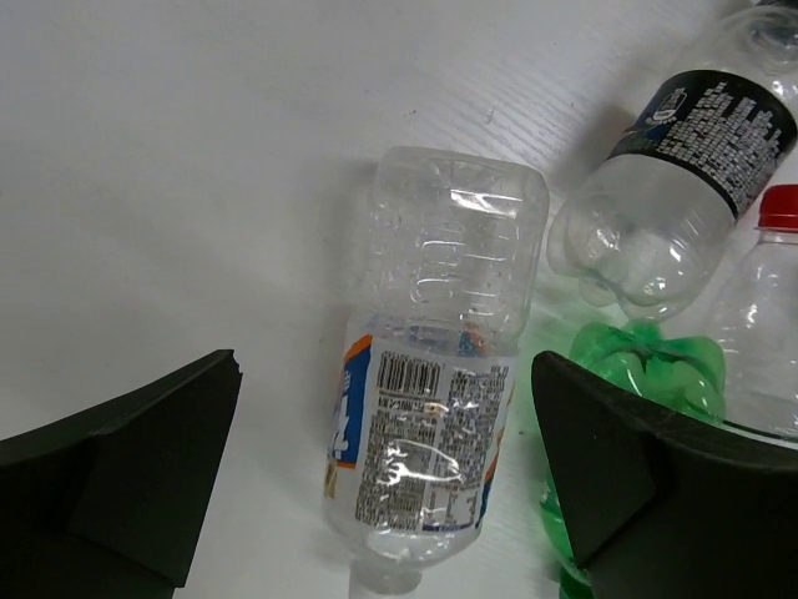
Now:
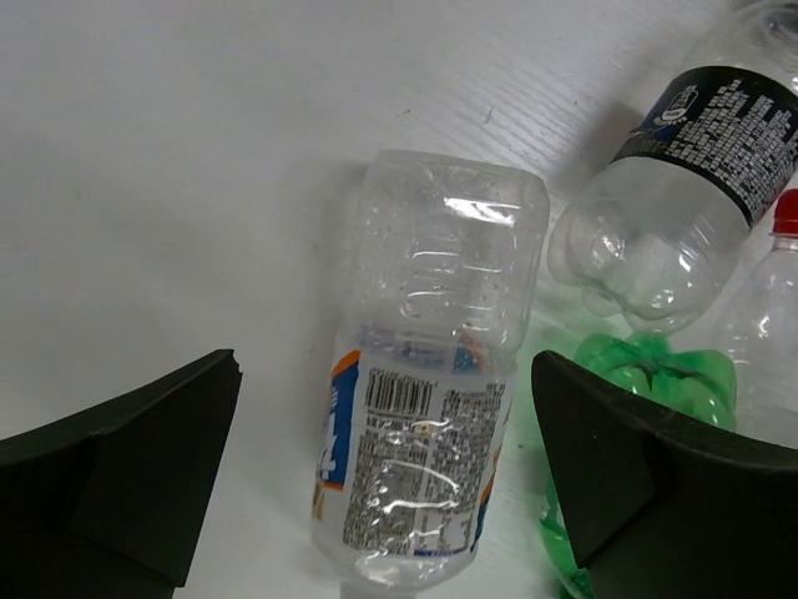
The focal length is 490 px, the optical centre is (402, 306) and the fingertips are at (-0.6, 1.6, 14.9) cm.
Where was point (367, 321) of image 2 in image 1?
[379, 307]
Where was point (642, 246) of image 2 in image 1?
[636, 239]
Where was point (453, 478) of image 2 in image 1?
[459, 457]
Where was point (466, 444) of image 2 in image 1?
[472, 424]
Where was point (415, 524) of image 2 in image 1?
[424, 500]
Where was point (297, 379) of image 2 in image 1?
[307, 368]
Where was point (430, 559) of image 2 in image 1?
[438, 534]
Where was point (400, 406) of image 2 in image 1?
[410, 387]
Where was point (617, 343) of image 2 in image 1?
[613, 331]
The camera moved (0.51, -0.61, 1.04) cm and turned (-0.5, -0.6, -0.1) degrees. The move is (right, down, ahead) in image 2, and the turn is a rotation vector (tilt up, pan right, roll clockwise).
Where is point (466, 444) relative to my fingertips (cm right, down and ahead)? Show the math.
In image 1: (472, 424)
Lens distortion: small
Without the rotation = (472, 424) rotated by (0.5, 0.6, 0.1) degrees = (477, 420)
Disparity in y = 420 - 444 = -24 px
Pixels from centre = 420 - 306 = 114 px
Depth = (focal length × move down - pixels from centre × move ahead) / disparity = (490 × (-0.61) - 114 × 1.04) / (-24) = (-298.9 - 118.56) / (-24) = -417.46 / (-24) = 17.4 cm
Right of the camera = (x - centre x) × depth / focal length = (466 - 402) × 17.4 / 490 = 2.3 cm
Down from the camera = (y - centre y) × depth / focal length = (444 - 306) × 17.4 / 490 = 4.9 cm
Offset = (right, down, depth) - fingertips = (2.3, 4.9, 17.4) - (-0.6, 1.6, 14.9) = (2.9, 3.3, 2.5) cm
Would the fingertips close on that exact spot? no
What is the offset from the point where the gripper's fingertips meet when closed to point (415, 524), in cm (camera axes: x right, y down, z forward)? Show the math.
In image 1: (424, 500)
Lens distortion: small
Without the rotation = (424, 500) rotated by (0.5, 0.6, 0.1) degrees = (429, 495)
Disparity in y = 495 - 524 = -29 px
Pixels from centre = 495 - 306 = 189 px
Depth = (focal length × move down - pixels from centre × move ahead) / disparity = (490 × (-0.61) - 189 × 1.04) / (-29) = (-298.9 - 196.56) / (-29) = -495.46 / (-29) = 17.1 cm
Right of the camera = (x - centre x) × depth / focal length = (415 - 402) × 17.1 / 490 = 0.5 cm
Down from the camera = (y - centre y) × depth / focal length = (524 - 306) × 17.1 / 490 = 7.6 cm
Offset = (right, down, depth) - fingertips = (0.5, 7.6, 17.1) - (-0.6, 1.6, 14.9) = (1.1, 6.0, 2.2) cm
Would the fingertips close on that exact spot? no
